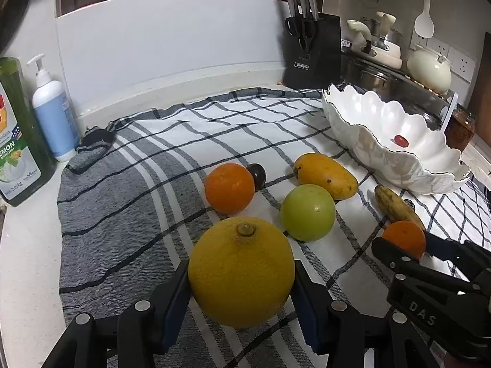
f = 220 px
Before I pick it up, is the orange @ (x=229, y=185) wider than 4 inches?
No.
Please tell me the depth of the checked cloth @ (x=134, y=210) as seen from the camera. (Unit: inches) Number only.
8.0
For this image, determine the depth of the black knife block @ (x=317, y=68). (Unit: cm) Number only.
41.9
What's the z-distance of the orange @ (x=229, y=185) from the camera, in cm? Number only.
18.3
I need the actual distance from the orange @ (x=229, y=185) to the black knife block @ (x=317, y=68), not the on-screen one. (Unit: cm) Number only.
44.6
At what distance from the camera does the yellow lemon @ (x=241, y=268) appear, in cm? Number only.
8.3
